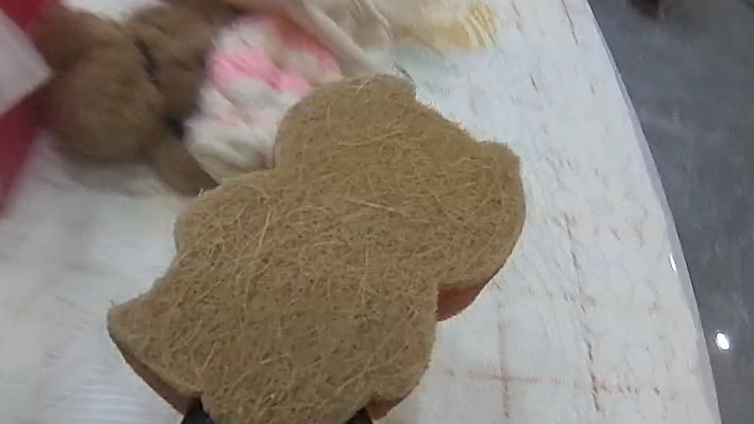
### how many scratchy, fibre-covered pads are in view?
There is one fibrous pad.

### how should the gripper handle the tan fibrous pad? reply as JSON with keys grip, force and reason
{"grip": "pinch opposite side edges", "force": "light to moderate", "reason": "it looks like a soft sponge that could compress"}

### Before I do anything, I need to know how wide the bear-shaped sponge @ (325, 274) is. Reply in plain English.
Around 2.4 inches, I'd say.

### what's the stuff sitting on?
a white surface with faint reddish lines

